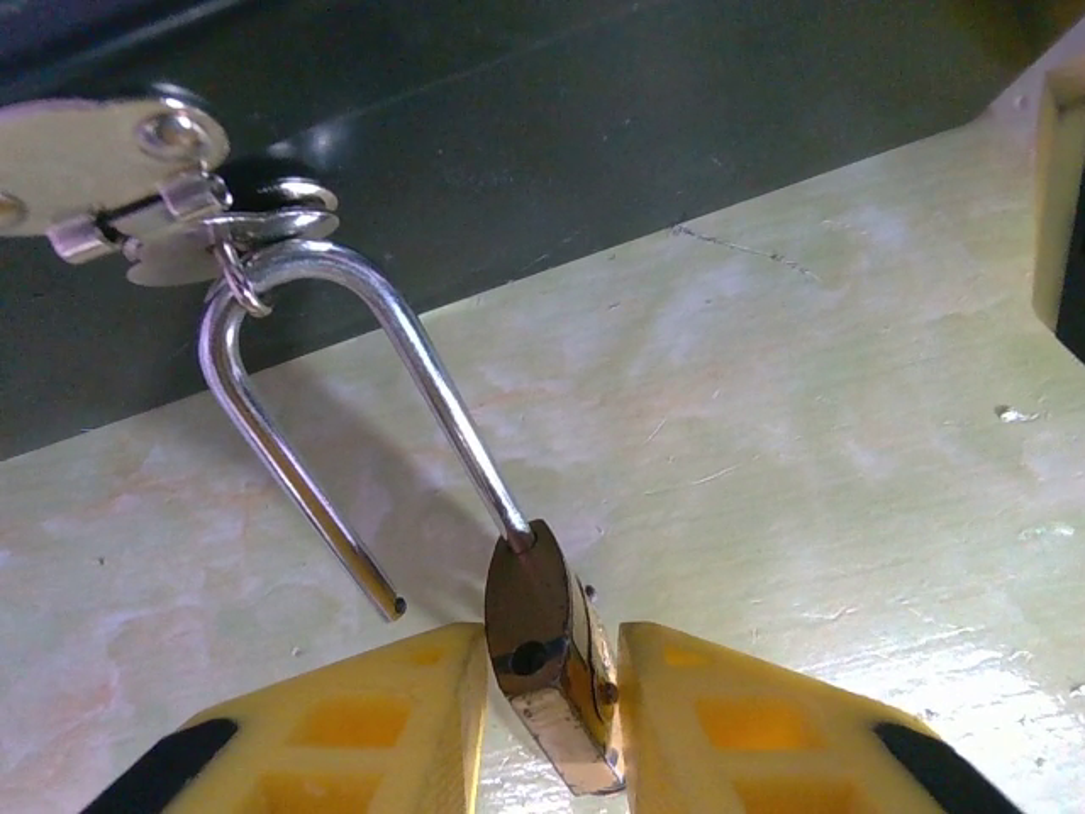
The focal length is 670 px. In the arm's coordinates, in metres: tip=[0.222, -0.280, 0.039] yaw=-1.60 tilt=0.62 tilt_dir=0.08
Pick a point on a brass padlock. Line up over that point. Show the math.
Brass padlock: pixel (546, 665)
Going straight down, the gripper lands at: (550, 614)
Offset right in the picture ≈ 0.000 m
Offset up in the picture ≈ -0.004 m
Picture right, in the arm's axes = (cos(yaw), sin(yaw)) = (cos(-1.60), sin(-1.60)) = (-0.029, -1.000)
Picture up, in the arm's axes = (-sin(yaw), cos(yaw)) = (1.000, -0.029)
Move = offset right · picture right + offset up · picture up = 0.000 · (-0.029, -1.000) + (-0.004) · (1.000, -0.029) = (-0.004, 0.000) m
Goal = tip + move = (0.222, -0.280) + (-0.004, 0.000) = (0.218, -0.280) m
Distance to move = √((-0.004)² + 0.000²) = 0.004 m
Lined up before the move (within 0.02 m)? 0.004 < 0.02, so yes
